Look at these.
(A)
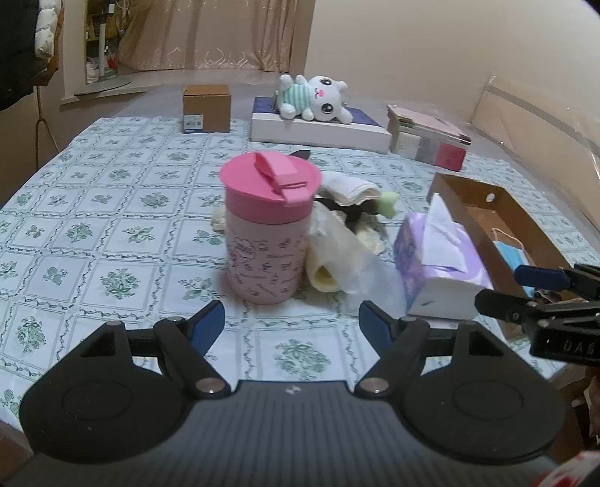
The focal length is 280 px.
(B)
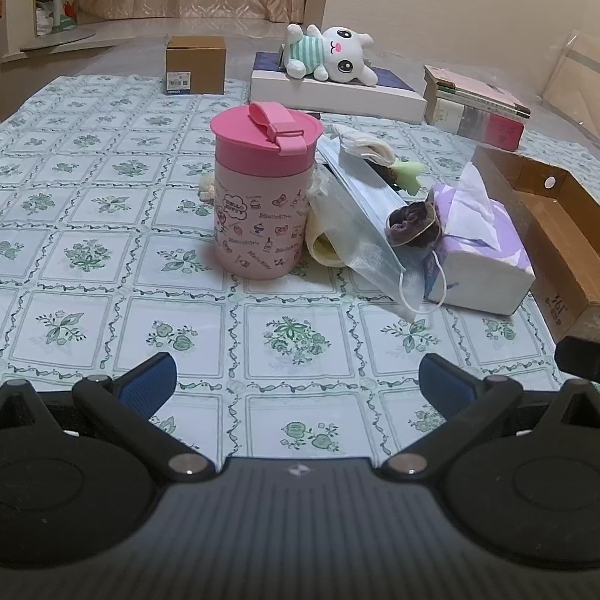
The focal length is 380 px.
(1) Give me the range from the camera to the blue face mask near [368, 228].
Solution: Around 0.328 m.
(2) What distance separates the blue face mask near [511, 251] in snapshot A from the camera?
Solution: 0.420 m.
